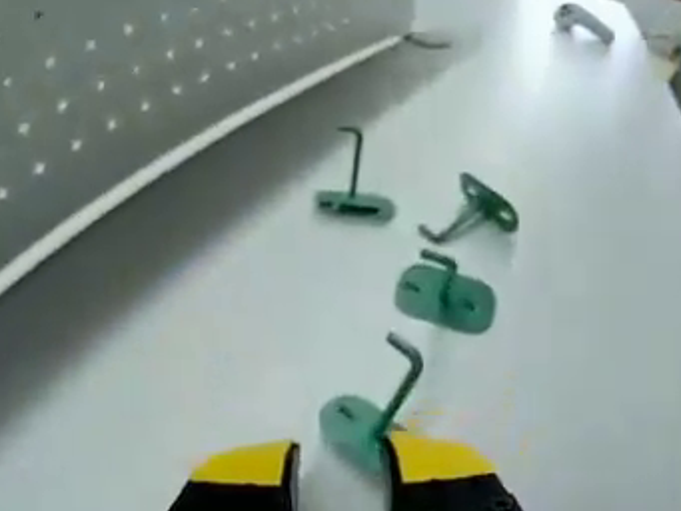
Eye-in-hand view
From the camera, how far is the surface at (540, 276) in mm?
Roughly 198 mm

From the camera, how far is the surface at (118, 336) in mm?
Roughly 171 mm

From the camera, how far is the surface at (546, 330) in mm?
Roughly 175 mm

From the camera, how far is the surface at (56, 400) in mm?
Roughly 145 mm

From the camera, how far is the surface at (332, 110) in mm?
Roughly 326 mm

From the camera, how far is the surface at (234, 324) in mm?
Roughly 179 mm

